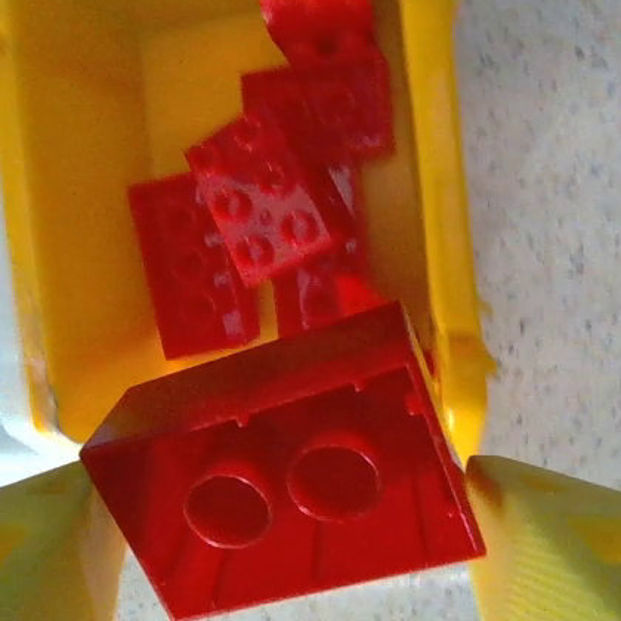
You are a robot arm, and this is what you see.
The lateral shift required before the jaws line up with the yellow bin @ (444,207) is 3 centimetres to the right.
The forward distance from the fingertips along the gripper's axis to the yellow bin is 6 centimetres.
The red lego lies roughly 1 centimetre from the fingertips.
